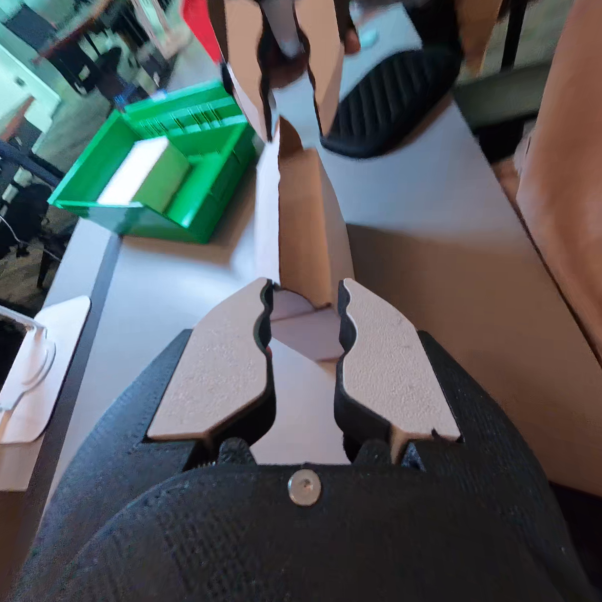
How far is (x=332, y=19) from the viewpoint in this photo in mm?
184

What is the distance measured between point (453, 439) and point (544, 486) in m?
0.02

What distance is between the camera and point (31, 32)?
2507 mm

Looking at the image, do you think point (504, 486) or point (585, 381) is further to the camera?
point (585, 381)

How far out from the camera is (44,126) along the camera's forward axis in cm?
446.8

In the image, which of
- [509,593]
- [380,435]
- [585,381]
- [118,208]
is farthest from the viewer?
[118,208]

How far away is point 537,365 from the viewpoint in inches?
7.46

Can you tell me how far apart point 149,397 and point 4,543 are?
491 millimetres

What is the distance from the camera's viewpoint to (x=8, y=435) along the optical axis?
0.41m

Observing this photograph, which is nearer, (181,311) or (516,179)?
(516,179)

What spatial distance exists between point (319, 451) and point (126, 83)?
97.6cm

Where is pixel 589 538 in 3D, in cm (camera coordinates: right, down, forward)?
(15.0, 12.4, 13.8)

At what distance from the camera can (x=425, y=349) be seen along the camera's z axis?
0.09 m

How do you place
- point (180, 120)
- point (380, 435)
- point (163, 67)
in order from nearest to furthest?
point (380, 435), point (180, 120), point (163, 67)

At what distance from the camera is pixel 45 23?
8.496 ft

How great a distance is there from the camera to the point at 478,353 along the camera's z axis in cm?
20.8

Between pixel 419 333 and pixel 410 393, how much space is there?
0.03m

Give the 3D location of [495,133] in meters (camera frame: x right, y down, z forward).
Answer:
(0.258, -0.221, 0.356)

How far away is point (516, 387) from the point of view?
190 mm

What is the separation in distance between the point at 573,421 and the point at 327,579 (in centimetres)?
21.8

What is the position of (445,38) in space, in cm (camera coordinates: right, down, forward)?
(42.0, -76.1, 78.4)

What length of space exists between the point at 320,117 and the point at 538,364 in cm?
23.5

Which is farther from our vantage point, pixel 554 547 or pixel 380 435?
pixel 380 435
